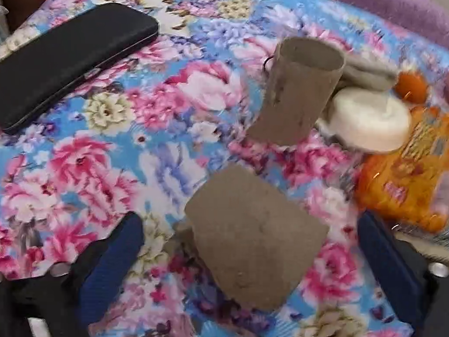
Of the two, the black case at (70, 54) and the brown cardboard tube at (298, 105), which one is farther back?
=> black case
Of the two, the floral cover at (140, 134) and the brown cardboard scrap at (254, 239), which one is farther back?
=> floral cover
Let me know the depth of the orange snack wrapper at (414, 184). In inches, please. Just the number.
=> 5
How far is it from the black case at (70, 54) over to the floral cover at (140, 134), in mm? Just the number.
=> 93
